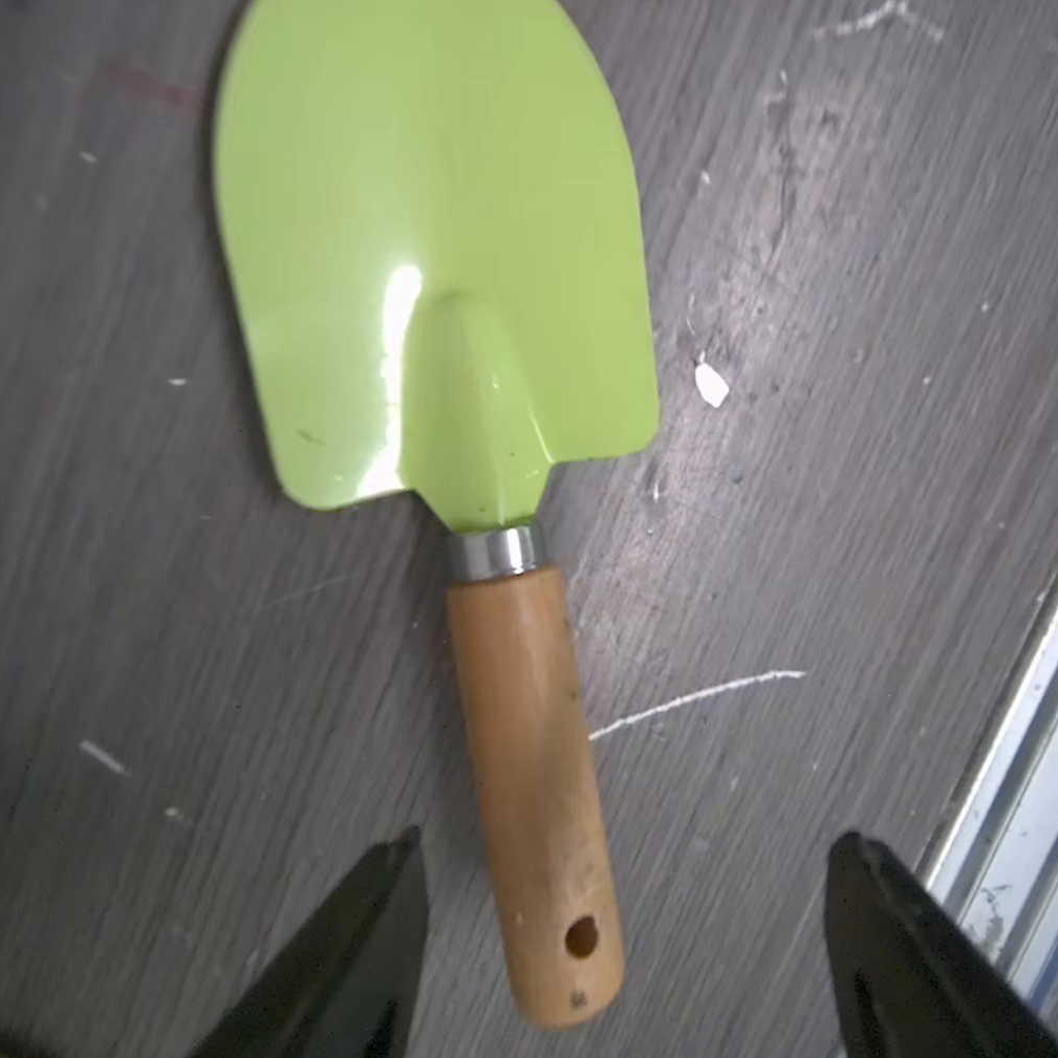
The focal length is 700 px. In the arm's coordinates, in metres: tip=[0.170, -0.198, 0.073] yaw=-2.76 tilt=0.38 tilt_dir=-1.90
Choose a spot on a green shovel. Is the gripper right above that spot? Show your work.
Green shovel: pixel (423, 151)
Where the gripper would land: (562, 744)
Gap right in the picture ≈ -0.020 m
Gap up in the picture ≈ 0.098 m
Picture right, in the arm's axes = (cos(yaw), sin(yaw)) = (cos(-2.76), sin(-2.76)) = (-0.928, -0.372)
Picture up, in the arm's axes = (-sin(yaw), cos(yaw)) = (0.372, -0.928)
Move = gap right × picture right + gap up × picture up = -0.020 × (-0.928, -0.372) + 0.098 × (0.372, -0.928) = (0.055, -0.084) m
Target = tip + move = (0.170, -0.198) + (0.055, -0.084) = (0.225, -0.282) m
Distance to move = √(0.055² + (-0.084)²) = 0.100 m
Lined up (within 0.02 m)? 0.100 ≥ 0.02, so no
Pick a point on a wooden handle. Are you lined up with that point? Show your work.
Wooden handle: pixel (506, 619)
Where the gripper would land: (562, 744)
Gap right in the picture ≈ -0.009 m
Gap up in the picture ≈ 0.022 m
Picture right, in the arm's axes = (cos(yaw), sin(yaw)) = (cos(-2.76), sin(-2.76)) = (-0.928, -0.372)
Picture up, in the arm's axes = (-sin(yaw), cos(yaw)) = (0.372, -0.928)
Move = gap right × picture right + gap up × picture up = -0.009 × (-0.928, -0.372) + 0.022 × (0.372, -0.928) = (0.017, -0.017) m
Target = tip + move = (0.170, -0.198) + (0.017, -0.017) = (0.187, -0.215) m
Distance to move = √(0.017² + (-0.017)²) = 0.024 m
Lined up (within 0.02 m)? 0.024 ≥ 0.02, so no
